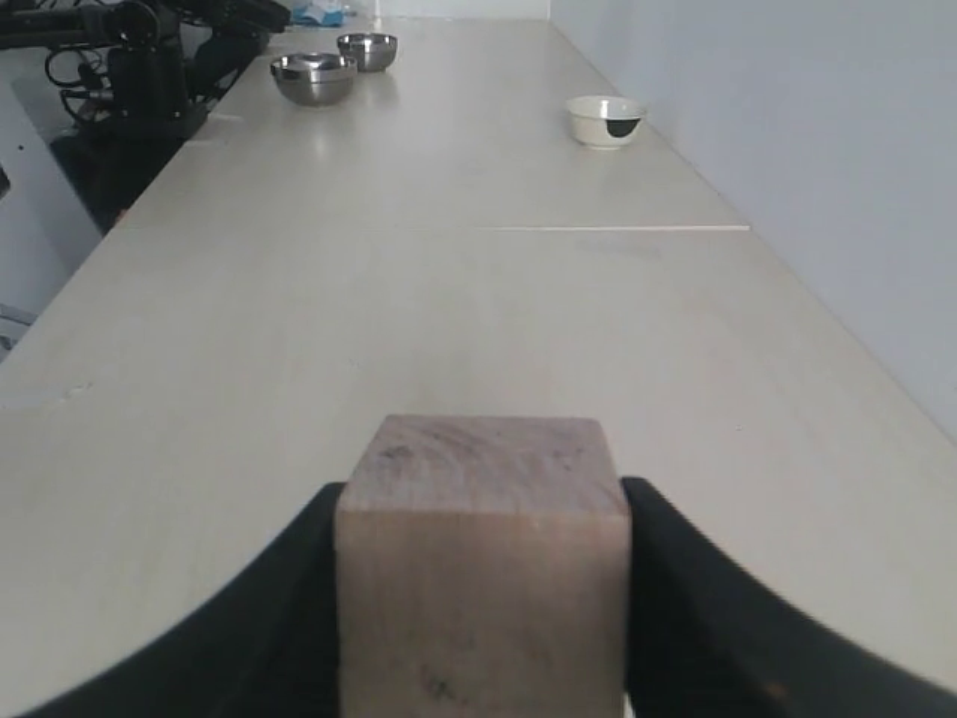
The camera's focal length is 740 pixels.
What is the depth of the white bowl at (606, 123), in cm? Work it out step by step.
Actual span ≈ 10.0 cm
Opposite edges: (571, 122), (640, 122)
Span in the image = 640 - 571 = 69 px
Depth = focal length × actual span / span in the image = 740 × 10.0 / 69 = 107.2 cm
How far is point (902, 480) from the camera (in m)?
0.503
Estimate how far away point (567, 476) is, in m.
0.109
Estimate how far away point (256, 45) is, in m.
1.632
